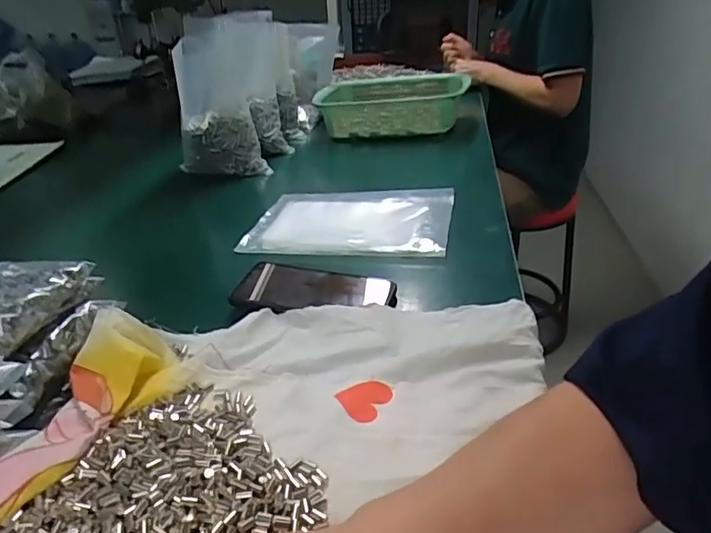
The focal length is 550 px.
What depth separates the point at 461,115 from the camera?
49.40 inches

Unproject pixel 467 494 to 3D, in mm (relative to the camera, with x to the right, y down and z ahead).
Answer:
(55, 113, 267)

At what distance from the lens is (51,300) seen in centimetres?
44.7

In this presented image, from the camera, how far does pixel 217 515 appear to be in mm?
332

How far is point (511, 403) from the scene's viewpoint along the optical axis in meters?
0.420

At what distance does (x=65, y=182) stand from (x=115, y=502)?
3.126ft

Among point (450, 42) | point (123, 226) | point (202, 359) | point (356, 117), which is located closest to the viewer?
point (202, 359)

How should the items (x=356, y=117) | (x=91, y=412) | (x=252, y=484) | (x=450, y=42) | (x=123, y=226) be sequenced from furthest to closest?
(x=450, y=42) → (x=356, y=117) → (x=123, y=226) → (x=91, y=412) → (x=252, y=484)

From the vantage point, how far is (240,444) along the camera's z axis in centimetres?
40.0

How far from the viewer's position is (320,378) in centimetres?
46.2

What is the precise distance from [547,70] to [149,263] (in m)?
0.858

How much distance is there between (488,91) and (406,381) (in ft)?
3.238

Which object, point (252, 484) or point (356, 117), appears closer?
point (252, 484)

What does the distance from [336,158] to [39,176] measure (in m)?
0.570

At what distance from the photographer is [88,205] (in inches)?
44.10

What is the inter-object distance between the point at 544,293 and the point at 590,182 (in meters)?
0.643

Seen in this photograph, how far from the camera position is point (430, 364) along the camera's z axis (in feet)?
1.515

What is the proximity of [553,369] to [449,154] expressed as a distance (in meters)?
0.864

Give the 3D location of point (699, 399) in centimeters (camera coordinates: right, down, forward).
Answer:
(16.2, 6.3, 25.6)

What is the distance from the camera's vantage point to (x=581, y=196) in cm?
142.2

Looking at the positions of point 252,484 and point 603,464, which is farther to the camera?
point 252,484

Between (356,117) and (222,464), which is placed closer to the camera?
(222,464)

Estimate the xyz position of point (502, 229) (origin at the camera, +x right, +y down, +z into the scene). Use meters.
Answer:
(0.185, -0.046, 0.695)
